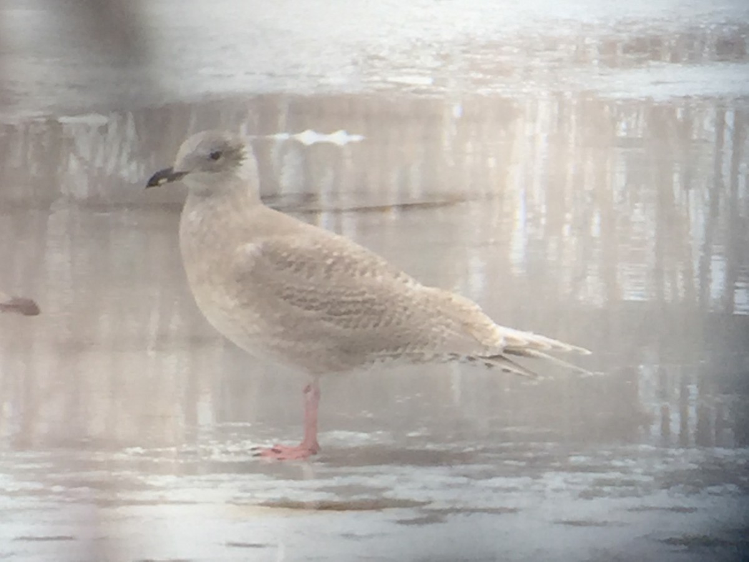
Input: Where along the depth axis is the standing gull at 314,287, counting from the camera? Use m.
Output: Approximately 1.36 m.
Input: What's the distance to point 719,4 from the camera position? Use m.
Output: Approximately 1.40 m.
Input: what is distance of point 214,49 to the camera
Use m.
Output: Approximately 1.37 m.
Input: From where this photo was taken, how far away is point 470,305? Use m.
Output: Approximately 1.39 m.
Input: distance point 470,305 and the standing gull at 314,287
Use m.
Output: Approximately 0.18 m.
Input: From this vantage point, how far off is point 256,399? Use m.
Output: Approximately 1.38 m.
Input: Distance from point 719,4 to point 214,49? Use m.
Output: Approximately 0.60 m.
